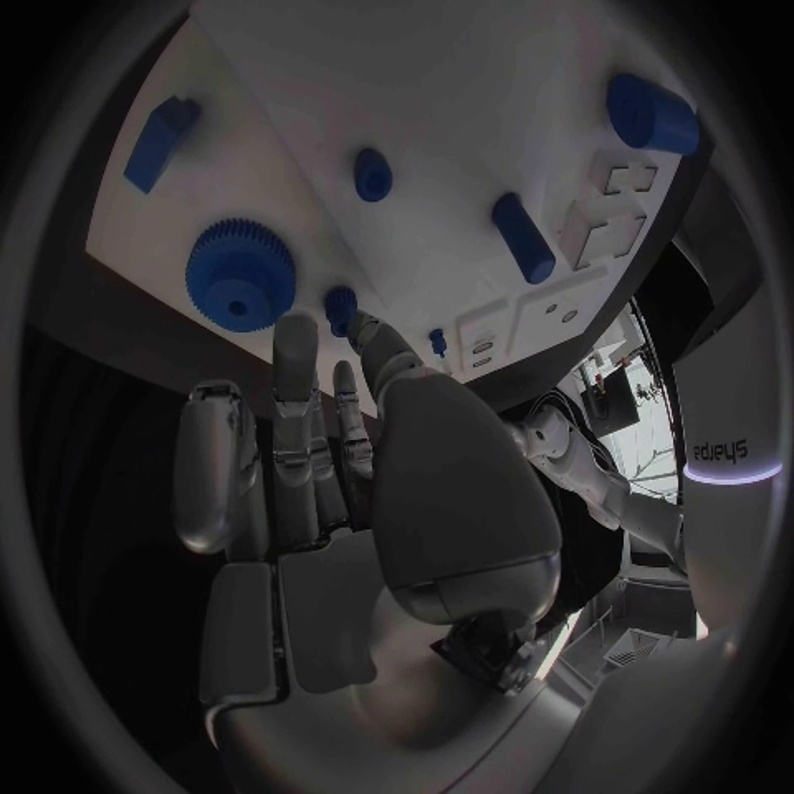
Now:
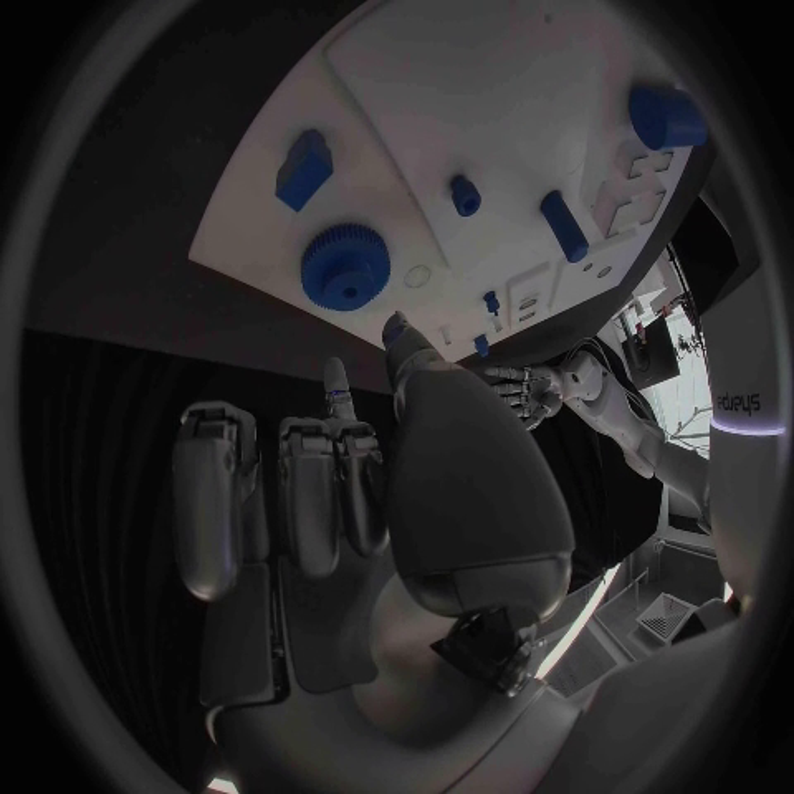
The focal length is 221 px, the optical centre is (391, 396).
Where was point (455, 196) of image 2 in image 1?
[356, 172]
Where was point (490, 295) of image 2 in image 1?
[436, 333]
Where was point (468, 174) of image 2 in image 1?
[381, 150]
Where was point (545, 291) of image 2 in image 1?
[502, 334]
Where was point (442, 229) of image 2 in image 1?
[353, 231]
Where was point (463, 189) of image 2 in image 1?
[368, 161]
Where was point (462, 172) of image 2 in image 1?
[371, 146]
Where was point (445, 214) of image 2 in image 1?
[354, 208]
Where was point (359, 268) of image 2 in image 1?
[244, 277]
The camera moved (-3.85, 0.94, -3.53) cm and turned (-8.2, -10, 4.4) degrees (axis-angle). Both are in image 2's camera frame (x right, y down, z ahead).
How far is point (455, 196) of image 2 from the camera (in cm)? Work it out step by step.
In image 1: (356, 172)
Lens distortion: too large to triangulate
Depth by eye ≈ 8.8 cm
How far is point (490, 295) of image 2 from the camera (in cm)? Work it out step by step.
In image 1: (436, 333)
Lens distortion: too large to triangulate
Depth by eye ≈ 21.5 cm
